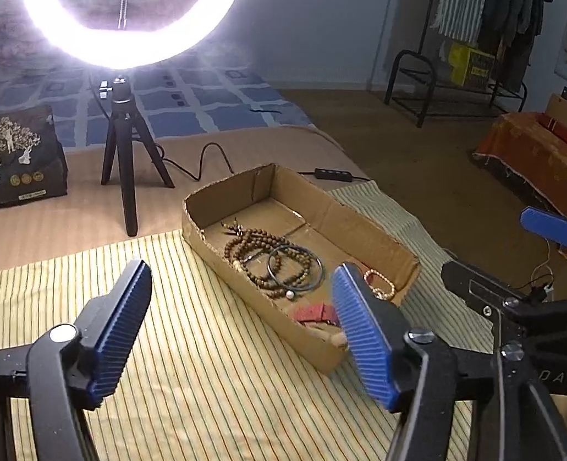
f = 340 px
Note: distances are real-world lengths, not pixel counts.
### Work out how far pixel (438,135) is from pixel (238,13). Tell me briefly.
Best guess: 1.3 m.

### Roughly how far is pixel (175,273) from pixel (314,25) in the actual scene? Answer in a sentence.
I get 1.8 m.

### Which is the more distant of pixel (419,215) and pixel (238,13)? Answer in a sentence.
It would be pixel (238,13).

### When you look at this photo, can you tell me which of the two, pixel (314,25) or pixel (473,197), is positioned farther away from the camera that took it? Tell me briefly.
Farther: pixel (314,25)

### Which is the more faraway one, pixel (175,273) or pixel (126,459)? Answer in a sentence.
It's pixel (175,273).

### What distance separates pixel (438,135) from the camera? Answer in a sentence.
It's roughly 1.8 m from the lens.

### How far are pixel (126,459) and pixel (473,197) from each other? Tell me briefly.
roughly 1.5 m

